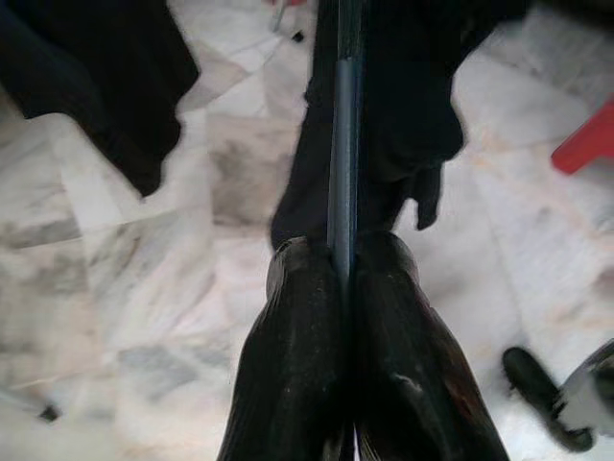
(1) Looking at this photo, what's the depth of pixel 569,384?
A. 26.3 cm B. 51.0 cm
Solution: B.
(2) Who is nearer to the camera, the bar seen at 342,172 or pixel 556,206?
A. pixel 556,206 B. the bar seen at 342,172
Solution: B.
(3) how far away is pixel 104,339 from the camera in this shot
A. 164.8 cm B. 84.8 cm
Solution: B.
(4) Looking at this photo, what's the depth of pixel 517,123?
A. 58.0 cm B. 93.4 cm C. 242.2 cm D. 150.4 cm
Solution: B.
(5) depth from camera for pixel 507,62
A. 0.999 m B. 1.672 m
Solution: A.
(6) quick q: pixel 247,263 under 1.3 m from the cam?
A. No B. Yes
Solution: B.
